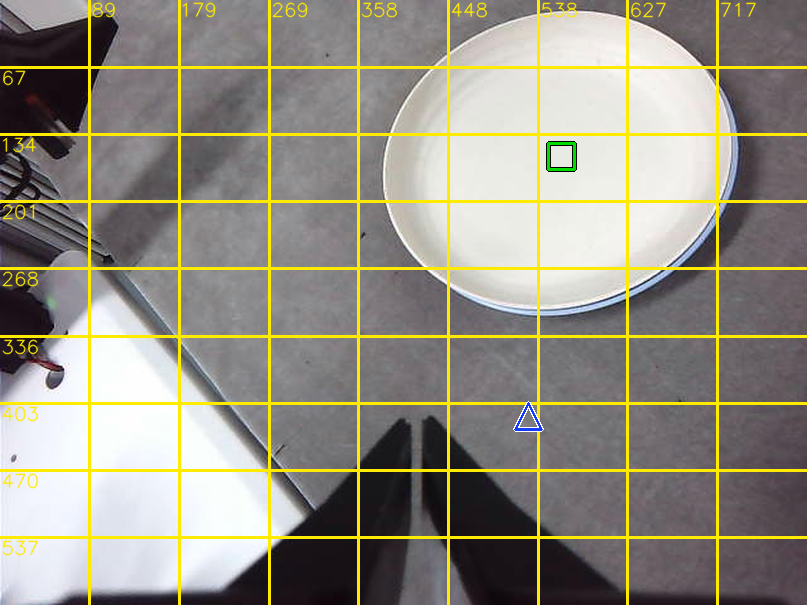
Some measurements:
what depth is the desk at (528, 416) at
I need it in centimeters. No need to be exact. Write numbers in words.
Thirty-three centimetres.
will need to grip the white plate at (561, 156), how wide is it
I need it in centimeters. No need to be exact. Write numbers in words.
Twenty centimetres.
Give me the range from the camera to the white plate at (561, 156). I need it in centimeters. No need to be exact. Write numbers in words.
Thirty-seven centimetres.
